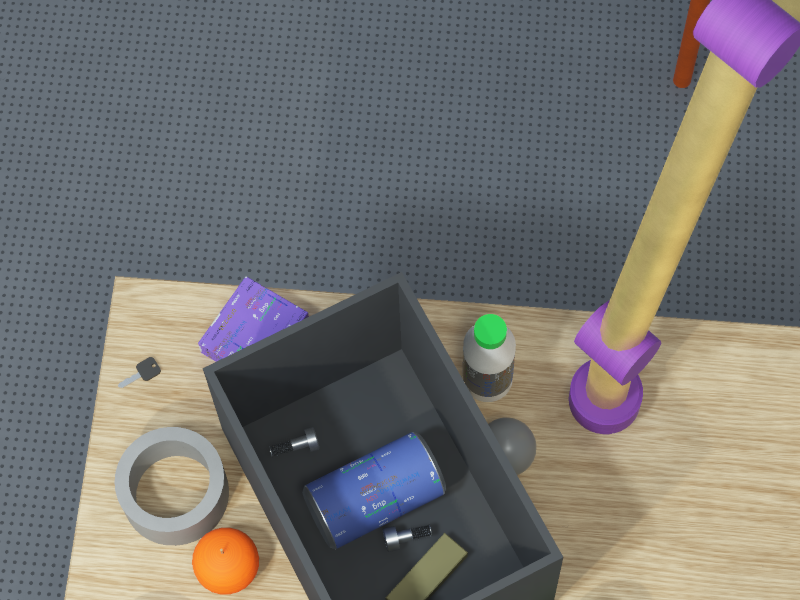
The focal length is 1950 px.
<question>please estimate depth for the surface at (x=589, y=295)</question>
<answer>2.93 m</answer>
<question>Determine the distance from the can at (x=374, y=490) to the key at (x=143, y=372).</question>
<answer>0.28 m</answer>
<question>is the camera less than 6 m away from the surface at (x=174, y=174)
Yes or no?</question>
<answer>yes</answer>
